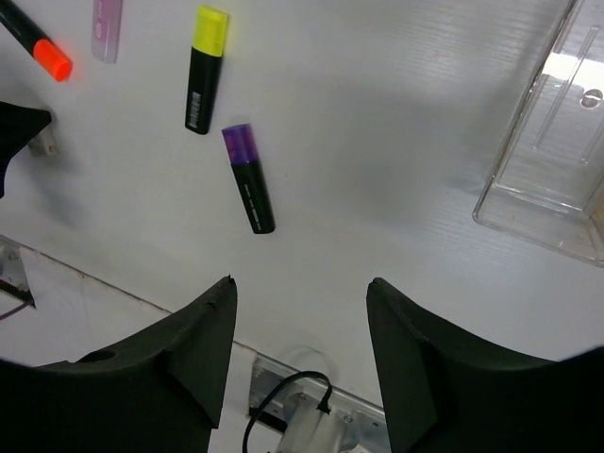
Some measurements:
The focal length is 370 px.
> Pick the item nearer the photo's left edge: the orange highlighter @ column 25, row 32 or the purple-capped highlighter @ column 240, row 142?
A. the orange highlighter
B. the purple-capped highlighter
A
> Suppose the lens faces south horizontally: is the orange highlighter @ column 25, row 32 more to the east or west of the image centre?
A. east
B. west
A
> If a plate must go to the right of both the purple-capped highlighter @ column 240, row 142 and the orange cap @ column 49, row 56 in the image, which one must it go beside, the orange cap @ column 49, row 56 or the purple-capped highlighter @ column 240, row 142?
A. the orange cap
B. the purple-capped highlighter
B
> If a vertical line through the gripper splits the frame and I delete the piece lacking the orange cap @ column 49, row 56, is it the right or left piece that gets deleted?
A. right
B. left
A
